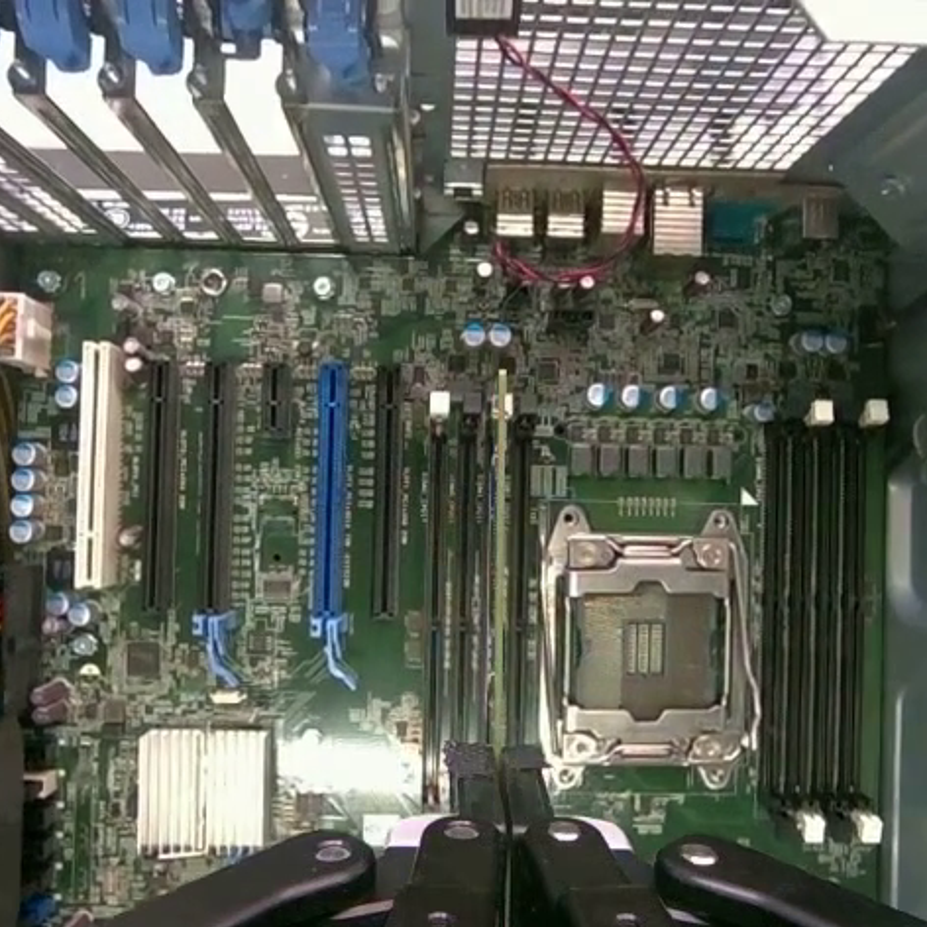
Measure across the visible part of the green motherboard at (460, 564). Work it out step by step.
Physical span ≈ 30.6 cm
Edge pixels: (50, 576), (882, 553)
Apparent span = √((882 - 50)² + (576 - 553)²) = 832 px
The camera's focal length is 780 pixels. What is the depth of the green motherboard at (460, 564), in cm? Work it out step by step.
Distance from the camera = focal length · physical span / apparent span = 780 · 30.6 / 832 = 28.7 cm
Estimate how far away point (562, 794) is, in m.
0.284
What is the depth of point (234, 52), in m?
0.176
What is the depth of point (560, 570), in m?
0.283
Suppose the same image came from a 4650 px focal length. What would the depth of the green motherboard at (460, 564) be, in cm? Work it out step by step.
Distance from the camera = focal length · physical span / apparent span = 4650 · 30.6 / 832 = 171.0 cm
